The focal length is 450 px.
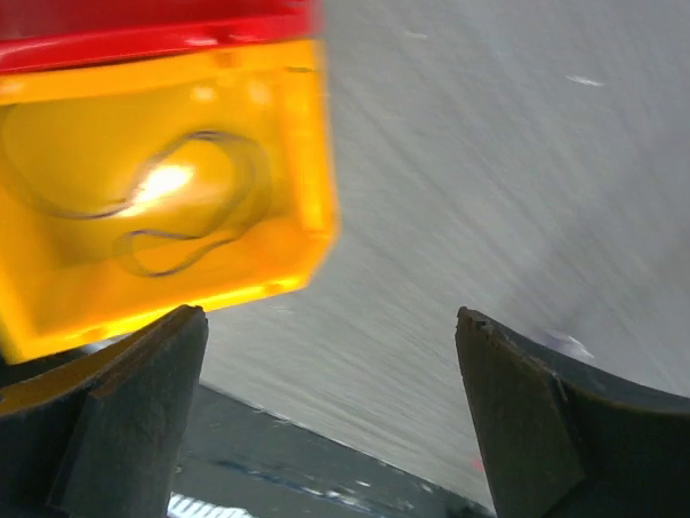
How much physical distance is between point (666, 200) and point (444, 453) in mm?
348

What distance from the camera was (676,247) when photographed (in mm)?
489

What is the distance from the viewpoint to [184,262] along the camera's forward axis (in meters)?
0.259

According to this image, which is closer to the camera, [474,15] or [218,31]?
[218,31]

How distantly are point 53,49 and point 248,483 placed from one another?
0.365 metres

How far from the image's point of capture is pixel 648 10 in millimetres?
344

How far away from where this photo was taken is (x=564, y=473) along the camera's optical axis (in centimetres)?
7.9

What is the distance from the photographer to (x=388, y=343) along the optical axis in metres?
0.392

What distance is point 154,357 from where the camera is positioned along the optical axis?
0.105 m

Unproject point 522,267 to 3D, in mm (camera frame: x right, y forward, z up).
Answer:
(163, 413, -7)

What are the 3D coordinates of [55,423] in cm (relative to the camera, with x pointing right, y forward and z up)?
(-4.5, 6.8, -2.5)

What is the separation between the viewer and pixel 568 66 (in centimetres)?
33.9

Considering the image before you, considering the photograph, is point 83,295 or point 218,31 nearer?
point 218,31

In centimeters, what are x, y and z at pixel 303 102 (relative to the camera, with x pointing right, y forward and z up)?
(-2.2, 23.7, 8.3)

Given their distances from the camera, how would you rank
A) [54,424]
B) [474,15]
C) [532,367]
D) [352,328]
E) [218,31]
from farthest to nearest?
[352,328] > [474,15] > [218,31] > [532,367] > [54,424]

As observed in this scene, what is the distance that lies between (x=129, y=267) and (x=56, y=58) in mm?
127

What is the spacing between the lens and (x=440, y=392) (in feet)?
1.462

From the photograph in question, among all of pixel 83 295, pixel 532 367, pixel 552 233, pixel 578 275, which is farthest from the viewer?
pixel 578 275

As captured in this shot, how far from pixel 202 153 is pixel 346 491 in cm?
36.6

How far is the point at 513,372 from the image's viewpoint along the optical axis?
10.2cm

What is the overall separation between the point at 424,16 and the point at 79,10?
195 millimetres

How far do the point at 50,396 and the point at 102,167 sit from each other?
21.0 centimetres

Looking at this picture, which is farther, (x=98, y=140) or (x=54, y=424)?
(x=98, y=140)
